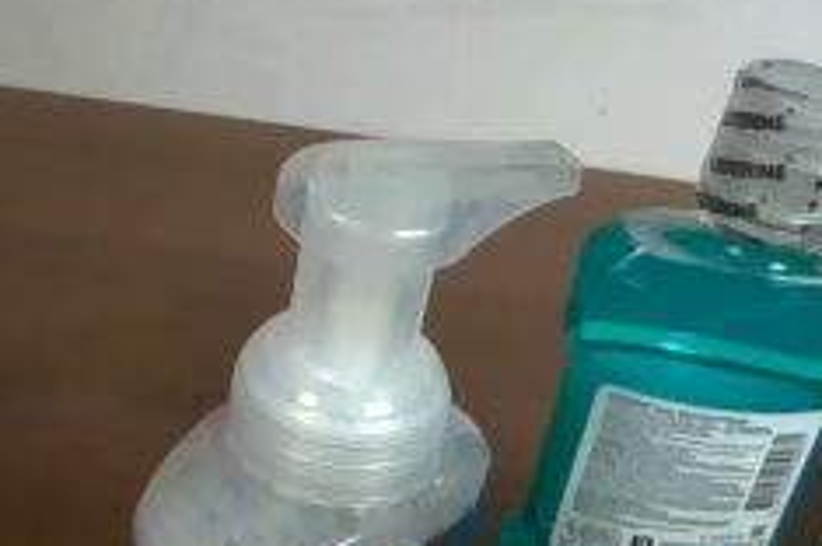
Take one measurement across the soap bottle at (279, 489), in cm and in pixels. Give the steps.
Physical span ≈ 6.5 cm
Opposite edges: (170, 457), (469, 545)
Apparent span = √((469 - 170)² + (545 - 457)²) = 312 px
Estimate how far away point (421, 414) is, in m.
0.206
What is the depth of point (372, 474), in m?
0.205
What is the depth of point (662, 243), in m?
0.261
